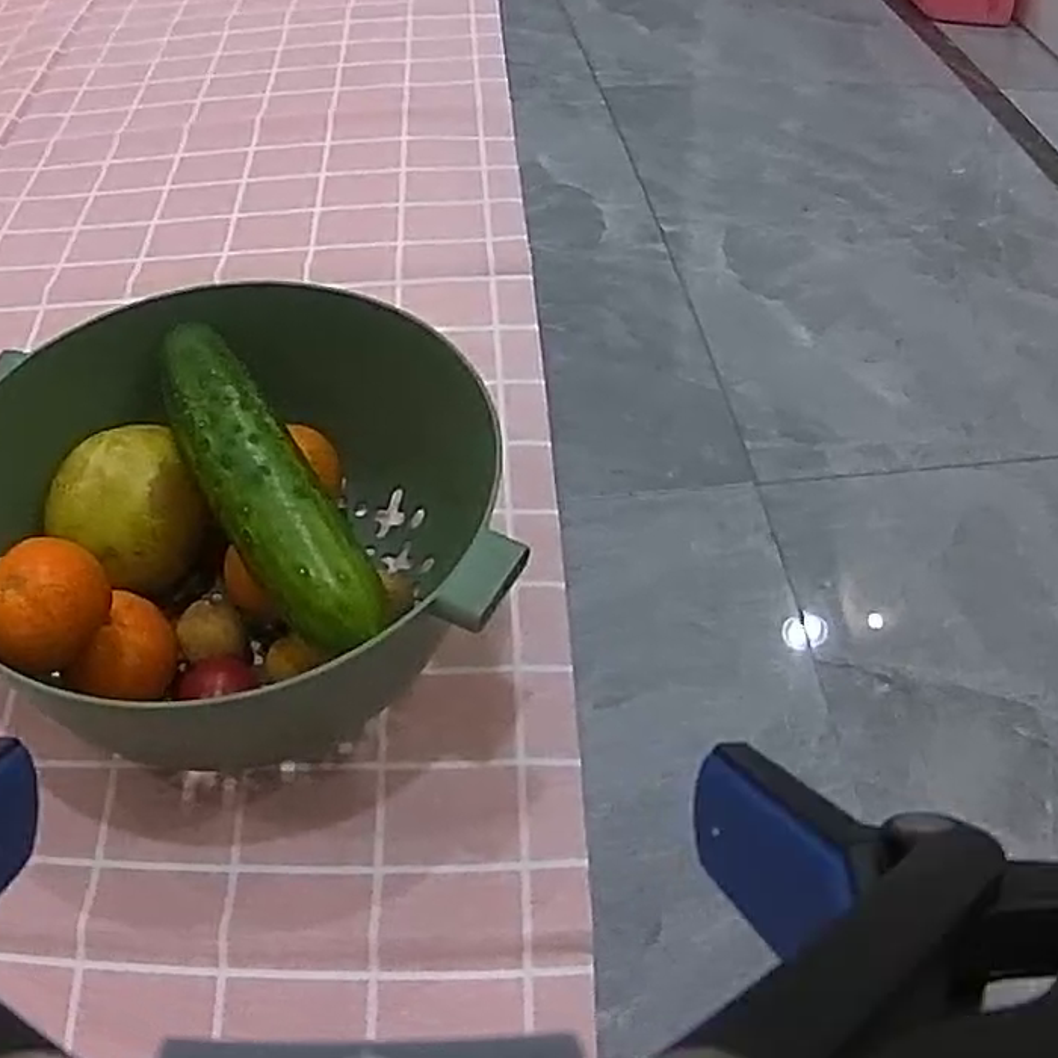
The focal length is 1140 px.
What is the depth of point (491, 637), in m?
0.415
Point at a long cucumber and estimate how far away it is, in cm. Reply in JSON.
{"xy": [263, 487], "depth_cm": 36.9}
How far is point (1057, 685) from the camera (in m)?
0.816
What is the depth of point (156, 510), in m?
0.404
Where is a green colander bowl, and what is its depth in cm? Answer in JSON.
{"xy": [348, 365], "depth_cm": 44.2}
